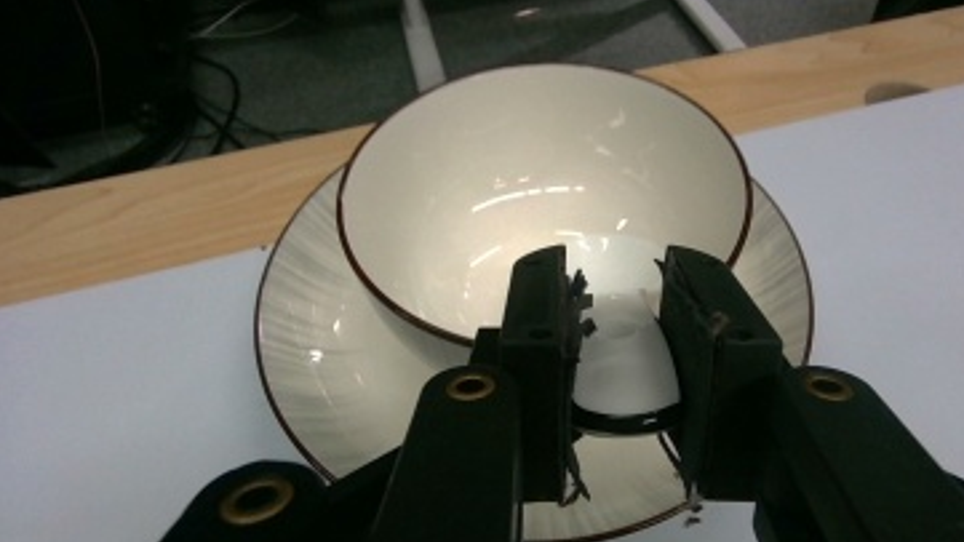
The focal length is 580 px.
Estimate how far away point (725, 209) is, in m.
0.17
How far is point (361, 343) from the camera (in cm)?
19.8
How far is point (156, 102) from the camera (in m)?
1.21
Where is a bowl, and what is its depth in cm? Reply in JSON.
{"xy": [538, 156], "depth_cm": 20.4}
